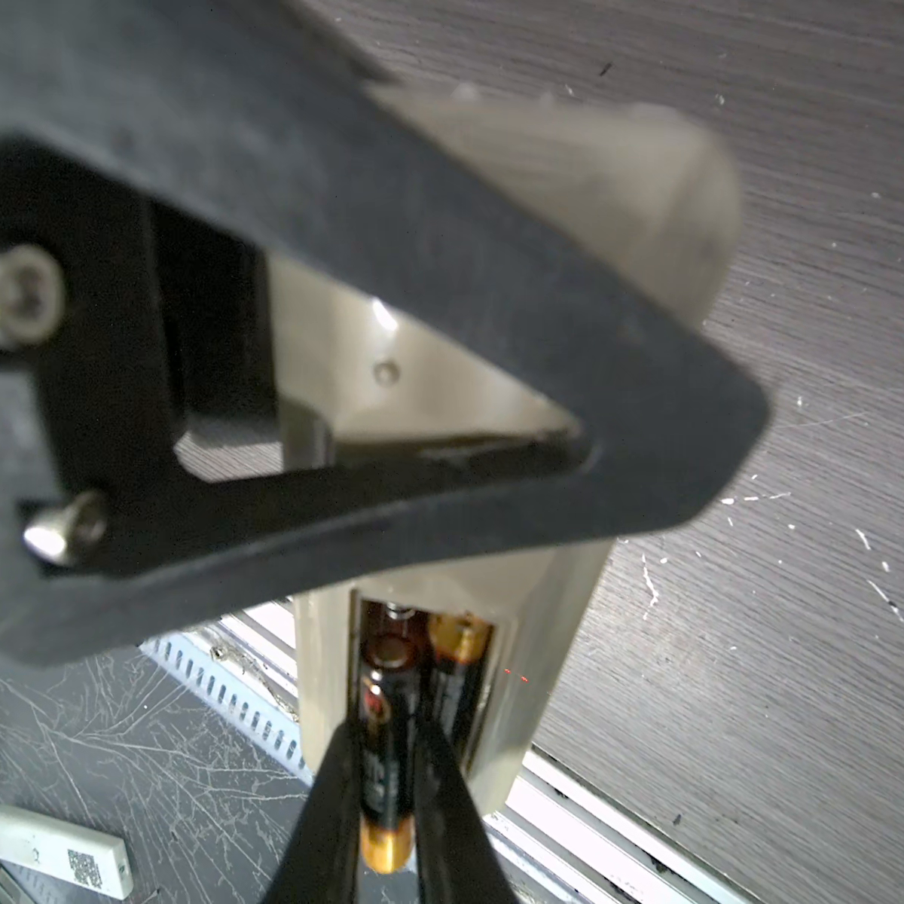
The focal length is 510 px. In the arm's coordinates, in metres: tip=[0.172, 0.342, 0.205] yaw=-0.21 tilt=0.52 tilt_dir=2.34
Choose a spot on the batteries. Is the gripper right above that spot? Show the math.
Batteries: pixel (457, 658)
Spot straight below the gripper: (386, 748)
Offset right in the image ≈ 0.015 m
Offset up in the image ≈ 0.024 m
Image right, in the arm's axes = (cos(yaw), sin(yaw)) = (cos(-0.21), sin(-0.21)) = (0.978, -0.208)
Image up, in the arm's axes = (-sin(yaw), cos(yaw)) = (0.208, 0.978)
Move = offset right × image right + offset up × image up = 0.015 × (0.978, -0.208) + 0.024 × (0.208, 0.978) = (0.020, 0.020) m
Target = tip + move = (0.172, 0.342) + (0.020, 0.020) = (0.192, 0.362) m
Distance to move = √(0.020² + 0.020²) = 0.028 m
Lined up (within 0.02 m)? 0.028 ≥ 0.02, so no
